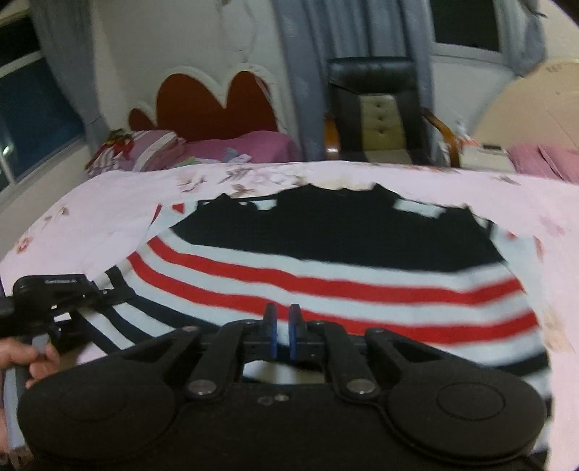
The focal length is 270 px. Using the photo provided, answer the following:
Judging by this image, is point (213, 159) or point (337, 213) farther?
point (213, 159)

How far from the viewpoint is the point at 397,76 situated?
986mm

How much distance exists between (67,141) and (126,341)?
2133mm

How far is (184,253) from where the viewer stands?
29.9 centimetres

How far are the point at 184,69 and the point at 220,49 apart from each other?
0.986 feet

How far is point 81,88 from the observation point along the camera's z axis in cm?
131.2

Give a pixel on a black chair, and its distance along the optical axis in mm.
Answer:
(376, 112), 1091 mm

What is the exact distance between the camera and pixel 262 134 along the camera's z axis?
1542 millimetres

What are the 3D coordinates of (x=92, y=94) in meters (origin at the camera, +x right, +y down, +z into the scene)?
(-1.480, -1.201, 1.420)

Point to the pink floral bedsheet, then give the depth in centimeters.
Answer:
[109, 196], 53.7 centimeters

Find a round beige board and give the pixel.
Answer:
(536,109)

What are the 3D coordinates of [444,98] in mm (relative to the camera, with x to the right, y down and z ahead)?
(900, -845, 1135)

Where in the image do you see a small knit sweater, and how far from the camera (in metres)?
(344, 268), 0.234 metres

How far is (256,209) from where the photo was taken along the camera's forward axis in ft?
1.139

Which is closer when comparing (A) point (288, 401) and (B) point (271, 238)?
(A) point (288, 401)

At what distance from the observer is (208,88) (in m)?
1.477

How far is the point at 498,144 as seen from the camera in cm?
110.8

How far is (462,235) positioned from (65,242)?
658 mm

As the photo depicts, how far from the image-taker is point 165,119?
5.551ft

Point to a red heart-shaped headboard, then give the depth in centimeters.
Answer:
(217, 105), 153.4 centimeters

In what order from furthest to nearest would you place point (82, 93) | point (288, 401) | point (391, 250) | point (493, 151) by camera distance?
point (82, 93)
point (493, 151)
point (391, 250)
point (288, 401)

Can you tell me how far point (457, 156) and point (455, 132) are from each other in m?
0.551
